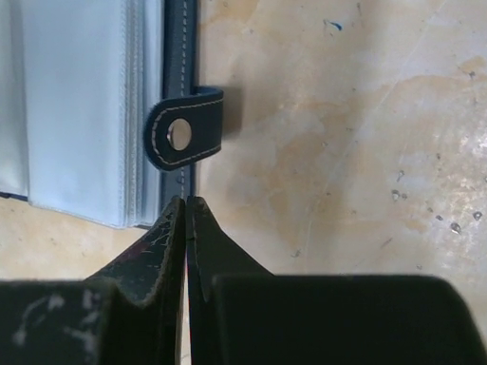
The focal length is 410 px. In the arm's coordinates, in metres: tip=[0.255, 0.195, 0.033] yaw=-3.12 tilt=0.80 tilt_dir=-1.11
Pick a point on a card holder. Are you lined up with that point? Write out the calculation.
Card holder: pixel (124, 205)
Spot straight below the gripper: (209, 190)
Error right in the picture ≈ -0.030 m
Error up in the picture ≈ -0.006 m
Picture right, in the arm's axes = (cos(yaw), sin(yaw)) = (cos(-3.12), sin(-3.12)) = (-1.000, -0.022)
Picture up, in the arm's axes = (-sin(yaw), cos(yaw)) = (0.022, -1.000)
Move = error right × picture right + error up × picture up = -0.030 × (-1.000, -0.022) + (-0.006) × (0.022, -1.000) = (0.030, 0.007) m
New position = tip + move = (0.255, 0.195) + (0.030, 0.007) = (0.285, 0.202) m
Distance to move = √(0.030² + 0.007²) = 0.031 m
Lined up (within 0.02 m)? 0.031 ≥ 0.02, so no
